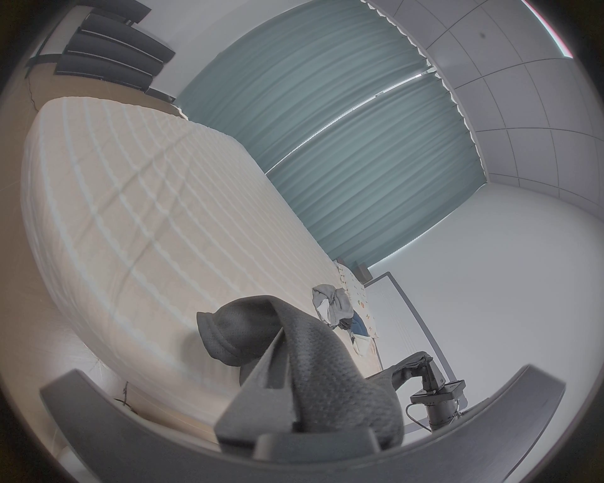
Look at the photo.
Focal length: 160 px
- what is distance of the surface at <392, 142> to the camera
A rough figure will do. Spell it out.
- One hundred forty-six centimetres
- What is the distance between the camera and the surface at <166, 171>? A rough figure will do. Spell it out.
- Thirty-seven centimetres
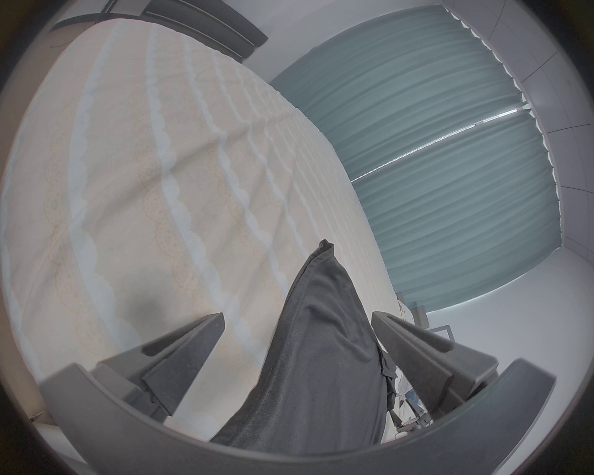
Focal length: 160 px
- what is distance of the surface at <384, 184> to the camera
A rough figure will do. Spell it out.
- One hundred thirty-six centimetres
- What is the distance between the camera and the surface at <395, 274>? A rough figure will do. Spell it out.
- One hundred fifty-two centimetres
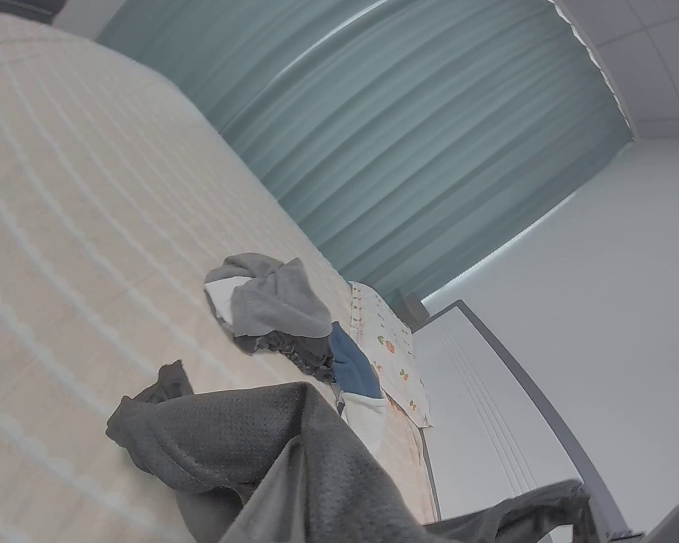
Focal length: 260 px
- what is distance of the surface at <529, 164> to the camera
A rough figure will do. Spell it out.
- One hundred forty-eight centimetres
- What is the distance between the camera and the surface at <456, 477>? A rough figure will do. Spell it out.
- Sixty-one centimetres
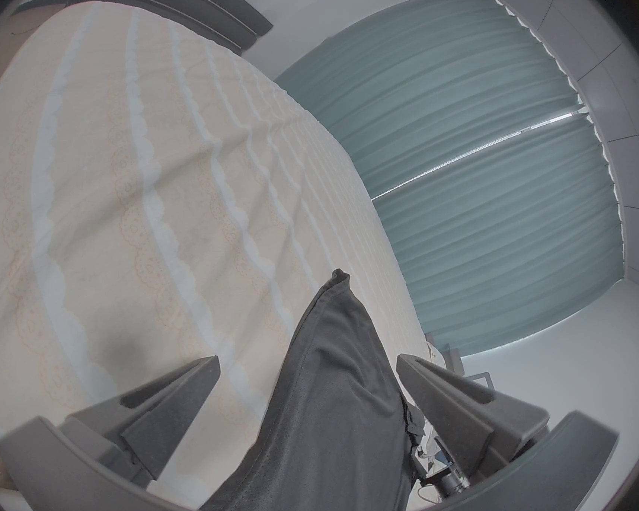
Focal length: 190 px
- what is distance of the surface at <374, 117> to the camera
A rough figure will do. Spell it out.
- One hundred thirty-eight centimetres
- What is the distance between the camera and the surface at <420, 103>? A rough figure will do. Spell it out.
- One hundred twenty-one centimetres
